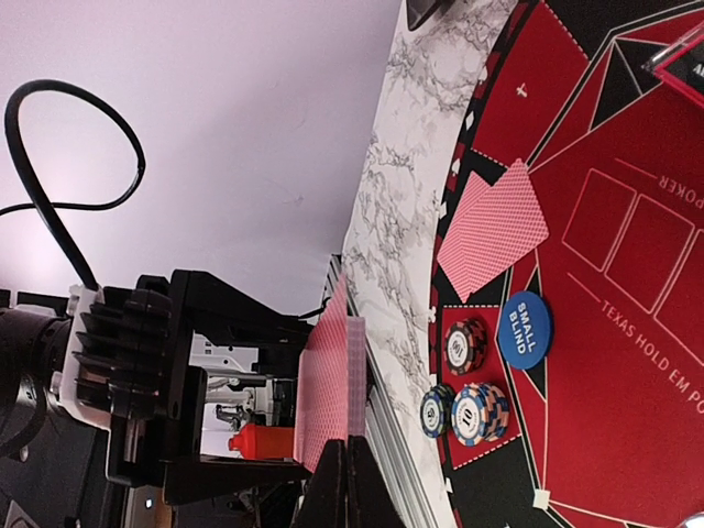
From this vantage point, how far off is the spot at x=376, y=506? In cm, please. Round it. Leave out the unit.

6

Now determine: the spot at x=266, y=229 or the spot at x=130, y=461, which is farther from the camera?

spot at x=266, y=229

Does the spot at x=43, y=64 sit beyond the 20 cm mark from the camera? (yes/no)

Yes

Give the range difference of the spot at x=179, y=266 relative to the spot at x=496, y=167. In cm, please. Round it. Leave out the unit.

45

